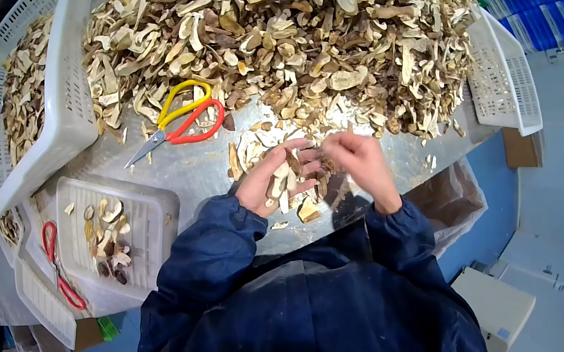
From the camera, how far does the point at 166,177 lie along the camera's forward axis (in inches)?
13.68

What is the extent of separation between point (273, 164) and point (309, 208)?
121 mm

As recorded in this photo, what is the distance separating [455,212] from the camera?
702 mm

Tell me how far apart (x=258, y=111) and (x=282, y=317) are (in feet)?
1.029

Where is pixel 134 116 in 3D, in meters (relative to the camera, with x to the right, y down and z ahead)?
(-0.266, -0.111, 0.331)

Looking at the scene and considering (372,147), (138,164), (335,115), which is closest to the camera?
(372,147)

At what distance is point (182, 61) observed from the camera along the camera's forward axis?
11.04 inches

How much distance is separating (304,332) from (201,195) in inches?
10.61

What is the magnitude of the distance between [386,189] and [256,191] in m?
0.183

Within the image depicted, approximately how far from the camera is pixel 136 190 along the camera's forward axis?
33.7 centimetres

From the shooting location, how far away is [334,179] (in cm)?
40.4

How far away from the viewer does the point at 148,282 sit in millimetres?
344

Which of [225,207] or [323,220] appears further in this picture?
[323,220]

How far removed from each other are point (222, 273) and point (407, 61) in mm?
465

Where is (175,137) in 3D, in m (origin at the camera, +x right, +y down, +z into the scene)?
(-0.180, -0.066, 0.344)

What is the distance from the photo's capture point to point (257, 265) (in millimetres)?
389

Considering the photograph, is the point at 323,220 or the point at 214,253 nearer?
the point at 214,253

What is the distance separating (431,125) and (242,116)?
0.421m

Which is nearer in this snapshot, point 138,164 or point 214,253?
point 214,253

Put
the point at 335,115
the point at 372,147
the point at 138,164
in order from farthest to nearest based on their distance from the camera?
the point at 335,115 > the point at 138,164 > the point at 372,147

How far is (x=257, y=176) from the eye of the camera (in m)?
0.312

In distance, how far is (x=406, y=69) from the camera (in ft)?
1.013

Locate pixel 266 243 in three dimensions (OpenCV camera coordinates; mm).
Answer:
(-29, 121, 391)
